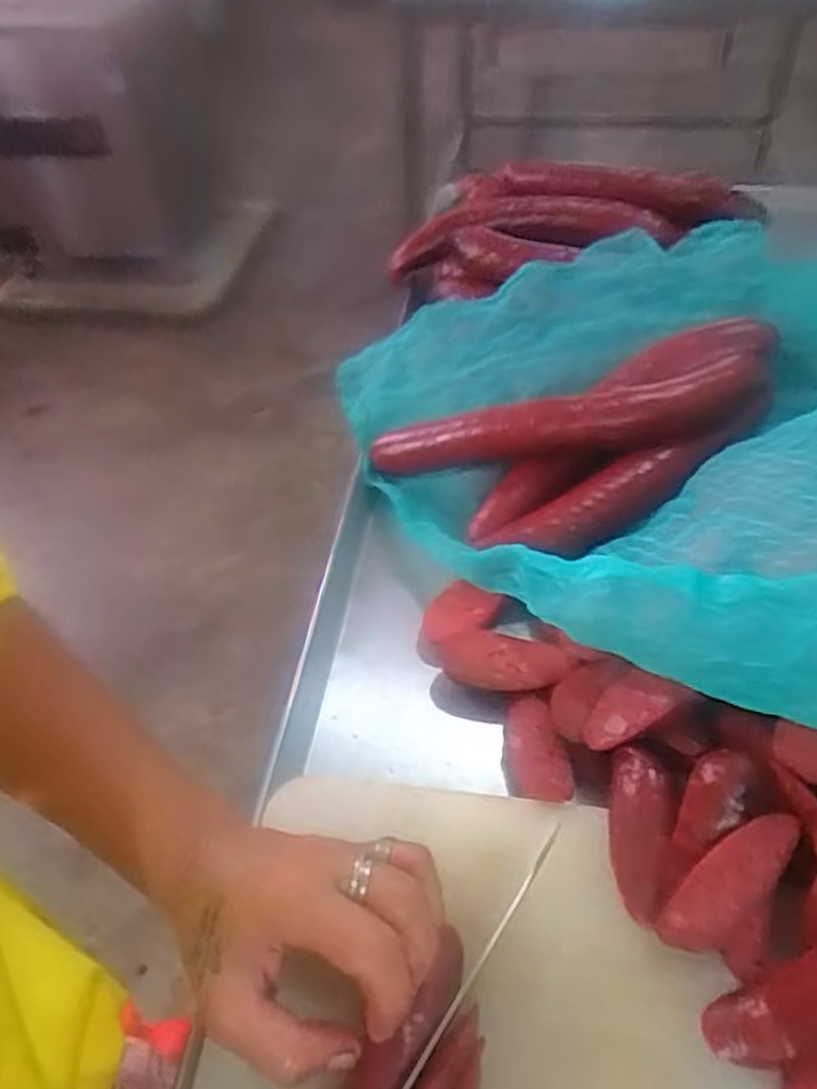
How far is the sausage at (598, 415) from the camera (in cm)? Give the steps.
Endpoints: (384, 473), (775, 340)
True span ~ 29.0 cm
Apparent span = sqrt((775 - 384)**2 + (473 - 340)**2) = 413 px
Focal length ~ 790 px
Depth = focal length * true span / apparent span = 790 * 29.0 / 413 = 55.5 cm
